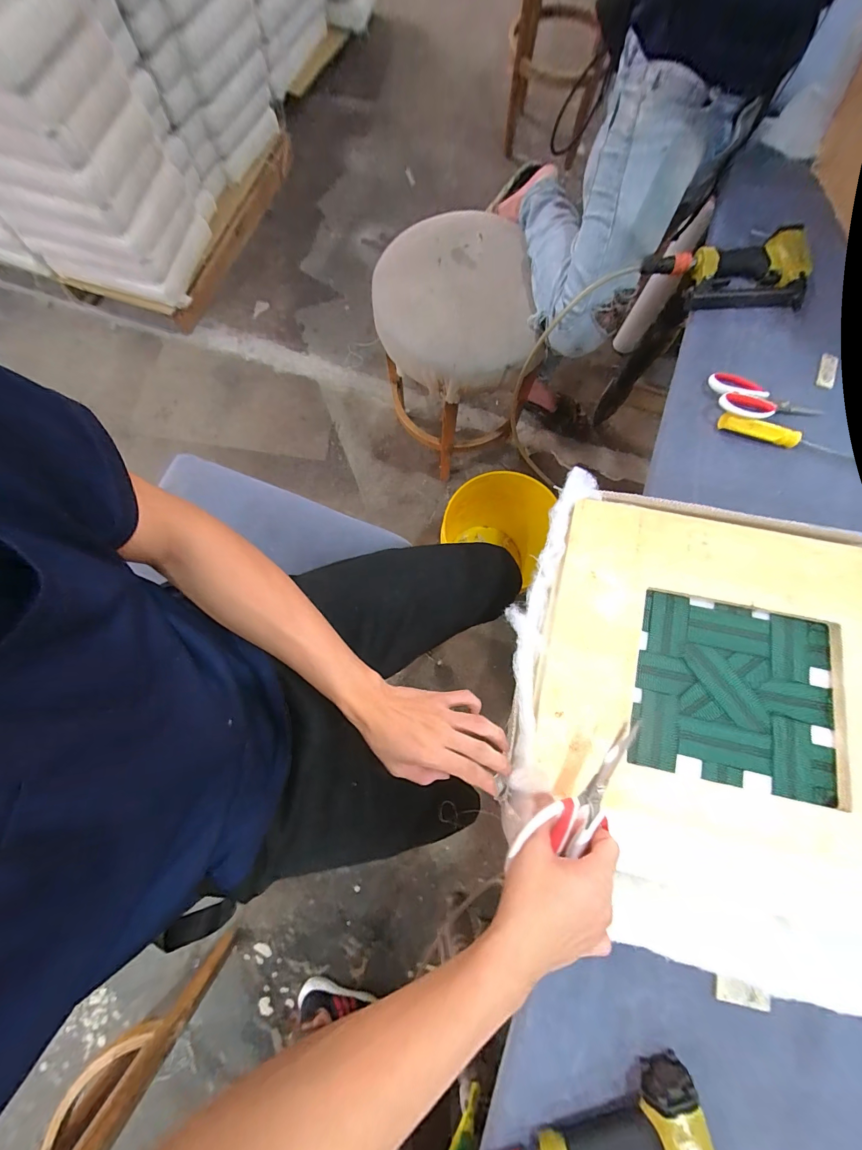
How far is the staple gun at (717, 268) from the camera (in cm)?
63.7
